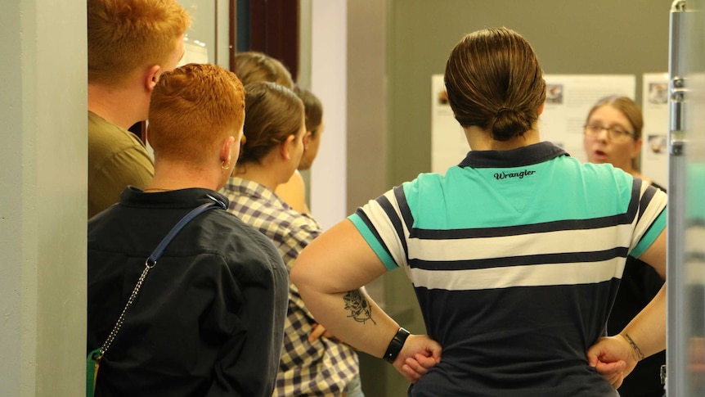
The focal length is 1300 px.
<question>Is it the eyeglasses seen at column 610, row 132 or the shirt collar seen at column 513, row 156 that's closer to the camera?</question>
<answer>The shirt collar is in front.</answer>
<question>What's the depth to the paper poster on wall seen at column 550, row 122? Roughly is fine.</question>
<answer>That's 160 in.</answer>
